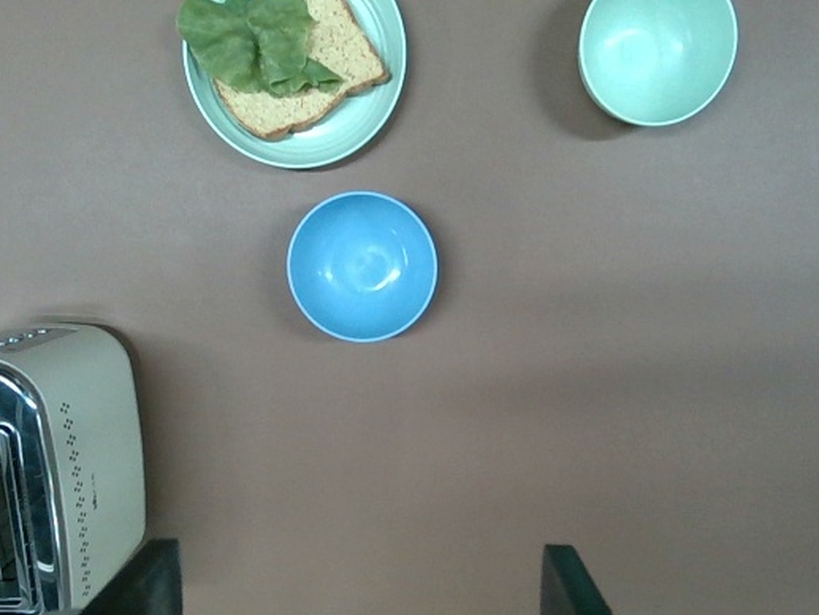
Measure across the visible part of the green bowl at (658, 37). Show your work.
Physical span ≈ 13.0 cm
Opposite edges: (580, 42), (735, 42)
Apparent span = 735 - 580 = 155 px
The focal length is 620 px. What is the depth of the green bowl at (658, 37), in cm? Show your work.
Distance from the camera = focal length * physical span / apparent span = 620 * 13.0 / 155 = 52.0 cm
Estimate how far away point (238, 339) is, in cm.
61.9
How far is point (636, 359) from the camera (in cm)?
62.4
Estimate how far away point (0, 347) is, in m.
0.479
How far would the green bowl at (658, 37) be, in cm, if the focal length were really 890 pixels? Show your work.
Distance from the camera = focal length * physical span / apparent span = 890 * 13.0 / 155 = 74.6 cm
